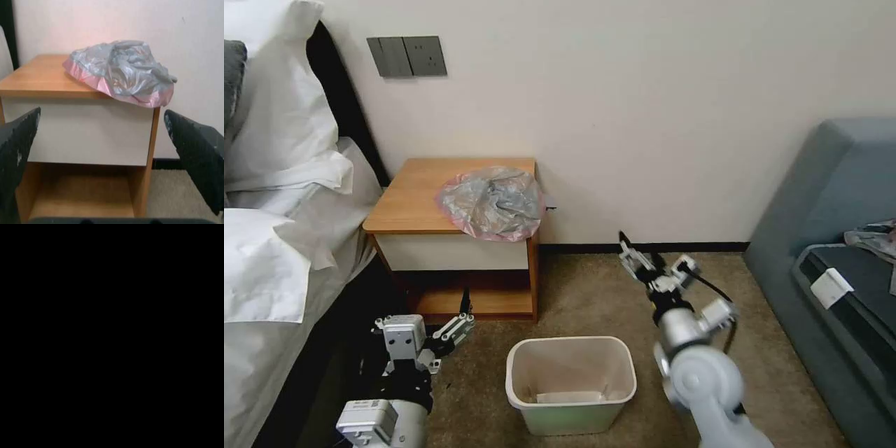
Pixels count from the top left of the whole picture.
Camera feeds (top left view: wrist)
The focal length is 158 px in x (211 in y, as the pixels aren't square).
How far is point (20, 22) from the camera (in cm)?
62.4
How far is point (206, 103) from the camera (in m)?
0.680
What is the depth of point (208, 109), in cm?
68.8
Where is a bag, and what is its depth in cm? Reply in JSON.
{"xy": [122, 72], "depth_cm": 32.5}
